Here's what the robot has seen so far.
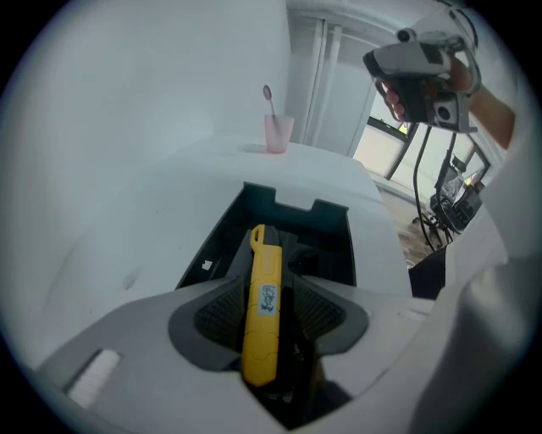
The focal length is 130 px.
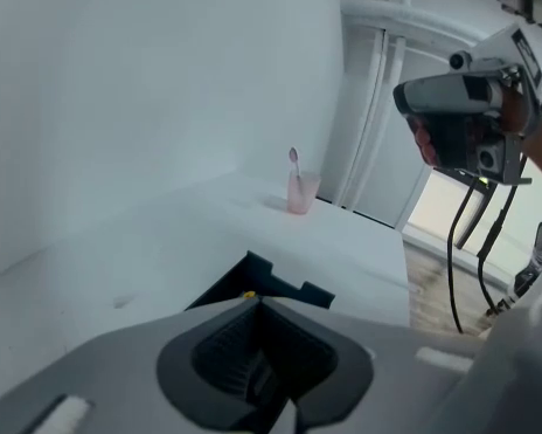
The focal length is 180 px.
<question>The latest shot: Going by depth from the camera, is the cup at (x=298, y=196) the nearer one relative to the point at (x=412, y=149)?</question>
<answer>yes</answer>
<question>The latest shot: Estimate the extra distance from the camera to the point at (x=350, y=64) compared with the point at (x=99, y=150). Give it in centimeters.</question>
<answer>85.7 centimeters</answer>
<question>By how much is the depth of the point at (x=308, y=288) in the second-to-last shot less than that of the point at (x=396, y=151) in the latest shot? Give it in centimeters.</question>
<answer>121.6 centimeters</answer>
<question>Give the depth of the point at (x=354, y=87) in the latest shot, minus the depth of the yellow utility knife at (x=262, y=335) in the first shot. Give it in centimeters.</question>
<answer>110.5 centimeters</answer>
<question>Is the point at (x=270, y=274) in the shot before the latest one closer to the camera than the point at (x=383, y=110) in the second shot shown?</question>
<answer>yes</answer>
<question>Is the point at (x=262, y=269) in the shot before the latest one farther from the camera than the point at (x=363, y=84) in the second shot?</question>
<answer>no</answer>
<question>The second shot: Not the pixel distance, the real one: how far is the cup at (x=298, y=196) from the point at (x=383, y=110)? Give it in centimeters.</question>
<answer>128.9 centimeters</answer>
